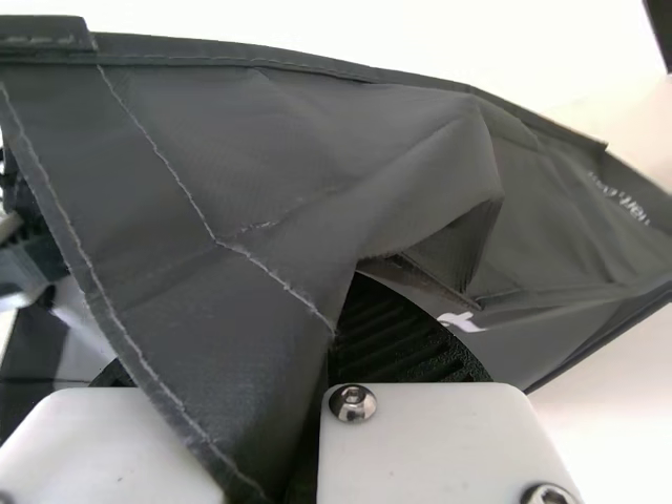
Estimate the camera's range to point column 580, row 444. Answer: roughly 37 centimetres
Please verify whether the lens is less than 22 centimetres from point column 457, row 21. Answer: nope
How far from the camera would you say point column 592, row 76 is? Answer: roughly 46 centimetres
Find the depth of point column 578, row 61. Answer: roughly 44 centimetres
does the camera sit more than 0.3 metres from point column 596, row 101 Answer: yep
